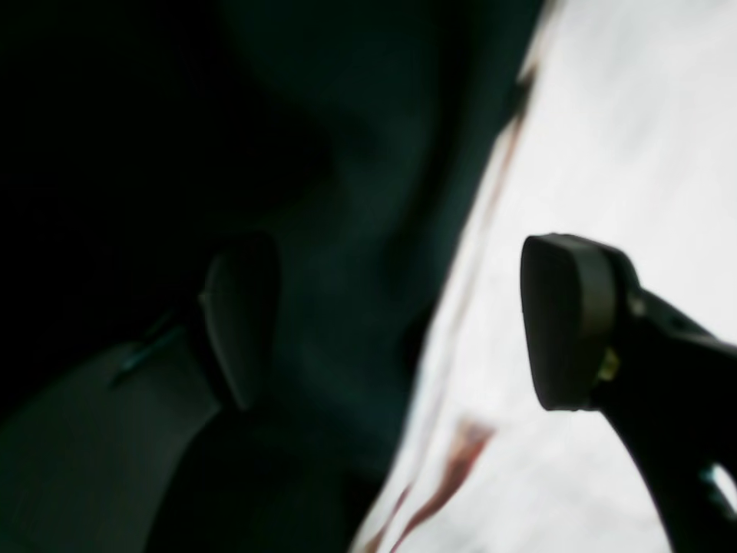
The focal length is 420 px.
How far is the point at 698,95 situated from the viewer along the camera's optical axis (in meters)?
0.158

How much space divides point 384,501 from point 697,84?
0.719ft

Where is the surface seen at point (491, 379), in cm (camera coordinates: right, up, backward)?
(5.2, -4.4, -17.2)

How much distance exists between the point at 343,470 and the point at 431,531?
5.0 cm

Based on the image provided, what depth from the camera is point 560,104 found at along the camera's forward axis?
15.9 cm

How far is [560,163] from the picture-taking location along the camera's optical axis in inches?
6.38

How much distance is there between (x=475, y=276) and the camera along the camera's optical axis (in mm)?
168

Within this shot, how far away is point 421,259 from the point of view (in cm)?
16.7

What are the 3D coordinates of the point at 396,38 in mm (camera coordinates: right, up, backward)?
(11, 87, -152)

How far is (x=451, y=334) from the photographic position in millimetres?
171

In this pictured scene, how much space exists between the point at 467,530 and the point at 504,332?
0.092m

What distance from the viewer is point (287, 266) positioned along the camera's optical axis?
166mm

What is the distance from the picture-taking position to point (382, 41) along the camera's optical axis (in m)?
0.152

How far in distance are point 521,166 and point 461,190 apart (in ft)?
0.087

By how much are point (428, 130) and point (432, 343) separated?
8.5 centimetres

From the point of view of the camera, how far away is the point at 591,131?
0.160 m

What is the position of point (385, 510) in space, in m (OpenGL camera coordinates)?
(0.008, -0.102, -0.181)

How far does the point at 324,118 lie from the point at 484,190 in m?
0.067
